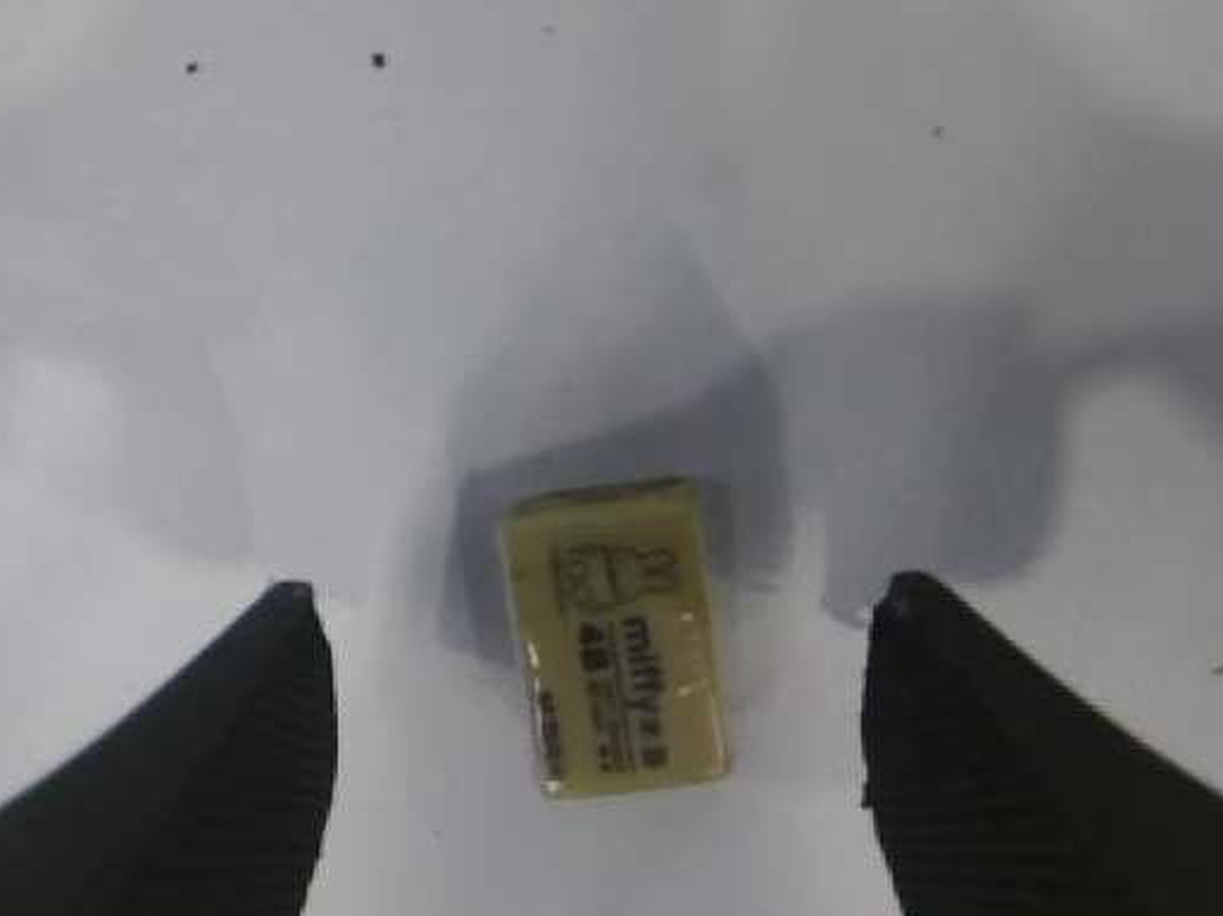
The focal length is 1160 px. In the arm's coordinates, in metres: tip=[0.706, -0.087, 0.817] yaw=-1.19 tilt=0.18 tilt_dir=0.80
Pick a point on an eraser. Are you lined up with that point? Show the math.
Eraser: pixel (619, 634)
Spot straight below the gripper: (592, 605)
Error right in the image ~ 0.003 m
Error up in the image ~ -0.003 m
Image right, in the arm's axes = (cos(yaw), sin(yaw)) = (cos(-1.19), sin(-1.19)) = (0.372, -0.928)
Image up, in the arm's axes = (-sin(yaw), cos(yaw)) = (0.928, 0.372)
Move = error right * image right + error up * image up = 0.003 * (0.372, -0.928) + (-0.003) * (0.928, 0.372) = (-0.002, -0.004) m
New position = tip + move = (0.706, -0.087) + (-0.002, -0.004) = (0.704, -0.091) m
Length of the move = sqrt((-0.002)**2 + (-0.004)**2) = 0.004 m
Lined up (within 0.02 m)? 0.004 < 0.02, so yes
